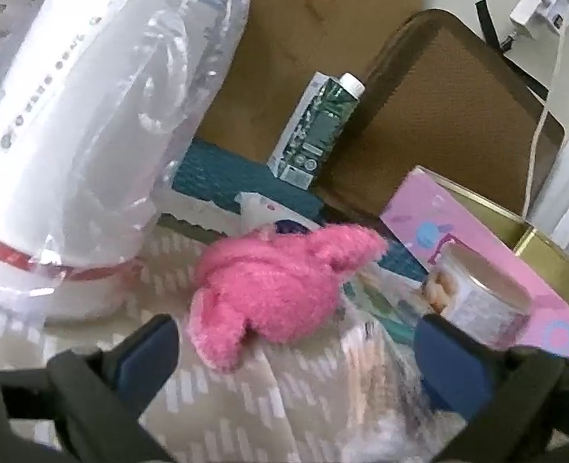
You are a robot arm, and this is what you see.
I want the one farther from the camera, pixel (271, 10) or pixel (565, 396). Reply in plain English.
Pixel (271, 10) is further.
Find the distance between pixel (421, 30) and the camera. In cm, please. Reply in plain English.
The camera is 54.2 cm from pixel (421, 30).
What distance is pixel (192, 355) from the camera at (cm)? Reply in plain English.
Roughly 20.3 cm from the viewpoint.
